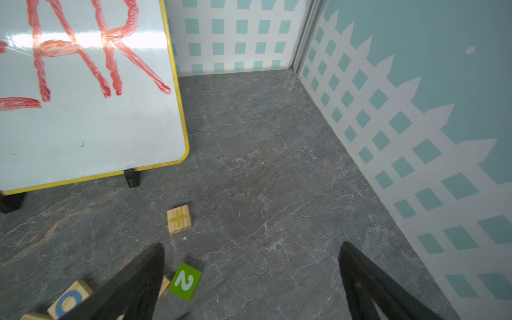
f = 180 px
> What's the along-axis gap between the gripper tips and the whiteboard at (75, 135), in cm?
16.3
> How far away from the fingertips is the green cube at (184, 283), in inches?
7.0
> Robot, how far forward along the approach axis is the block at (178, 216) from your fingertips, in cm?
13.3
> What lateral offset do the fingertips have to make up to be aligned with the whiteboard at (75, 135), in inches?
9.5 to the left
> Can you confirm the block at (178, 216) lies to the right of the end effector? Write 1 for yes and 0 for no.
0
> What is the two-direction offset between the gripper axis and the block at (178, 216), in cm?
10.8 to the left and 10.2 down
